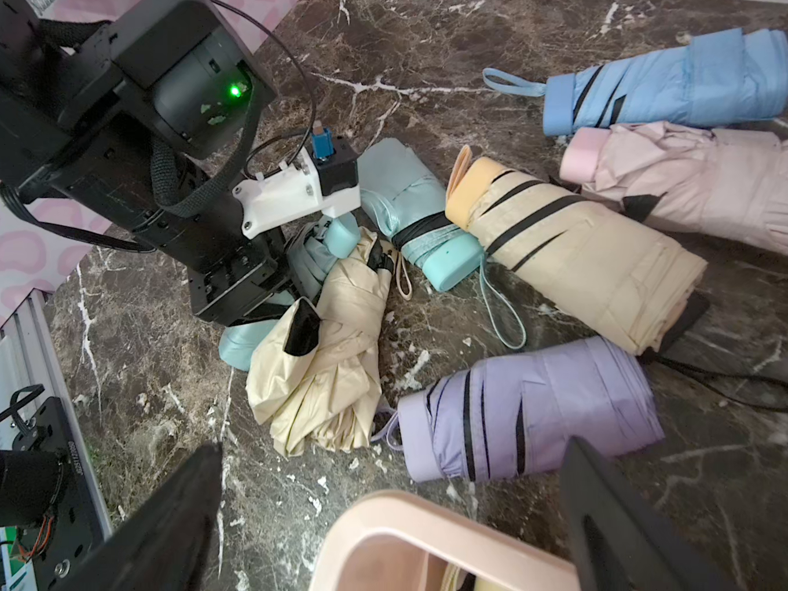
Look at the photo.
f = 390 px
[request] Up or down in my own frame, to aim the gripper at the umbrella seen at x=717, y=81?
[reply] up
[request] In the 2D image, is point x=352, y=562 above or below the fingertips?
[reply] below
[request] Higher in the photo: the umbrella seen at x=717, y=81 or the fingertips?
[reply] the umbrella seen at x=717, y=81
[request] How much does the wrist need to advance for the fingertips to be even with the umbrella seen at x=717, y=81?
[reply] 23.6 cm
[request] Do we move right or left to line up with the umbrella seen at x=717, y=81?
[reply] right
